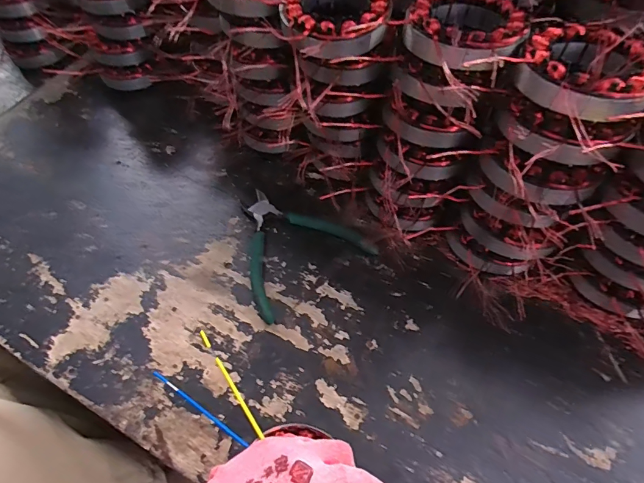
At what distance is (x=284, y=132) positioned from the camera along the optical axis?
17.82 inches

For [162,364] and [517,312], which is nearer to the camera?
[162,364]

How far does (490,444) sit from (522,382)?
61 mm

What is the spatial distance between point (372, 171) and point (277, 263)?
13.3 cm

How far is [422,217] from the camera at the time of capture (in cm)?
40.4

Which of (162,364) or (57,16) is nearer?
(162,364)

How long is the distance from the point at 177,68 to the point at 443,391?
45.0cm

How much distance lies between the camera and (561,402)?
13.35 inches

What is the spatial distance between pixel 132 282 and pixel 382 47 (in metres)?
0.313

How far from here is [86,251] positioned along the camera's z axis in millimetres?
391

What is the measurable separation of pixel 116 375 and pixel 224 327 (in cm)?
9.8

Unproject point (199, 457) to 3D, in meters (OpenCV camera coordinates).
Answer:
(-0.094, 0.165, 0.294)

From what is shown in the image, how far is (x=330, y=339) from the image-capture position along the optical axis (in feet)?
1.167

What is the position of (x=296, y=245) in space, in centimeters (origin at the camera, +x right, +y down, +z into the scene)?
(-2.7, 0.4, 40.9)

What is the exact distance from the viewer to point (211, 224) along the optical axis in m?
0.418

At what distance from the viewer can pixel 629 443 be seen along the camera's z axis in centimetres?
32.4

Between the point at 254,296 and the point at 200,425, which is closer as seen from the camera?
the point at 200,425

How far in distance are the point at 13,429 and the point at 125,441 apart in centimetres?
11.2

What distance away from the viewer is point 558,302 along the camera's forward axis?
38.7 cm

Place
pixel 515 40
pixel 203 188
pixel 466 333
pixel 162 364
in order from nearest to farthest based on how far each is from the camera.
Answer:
pixel 515 40 < pixel 162 364 < pixel 466 333 < pixel 203 188

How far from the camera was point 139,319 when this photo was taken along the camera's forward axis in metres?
0.353

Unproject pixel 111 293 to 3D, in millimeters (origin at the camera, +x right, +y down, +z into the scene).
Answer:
(-205, 50, 367)

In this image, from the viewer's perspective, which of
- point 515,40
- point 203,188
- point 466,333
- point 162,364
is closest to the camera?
point 515,40
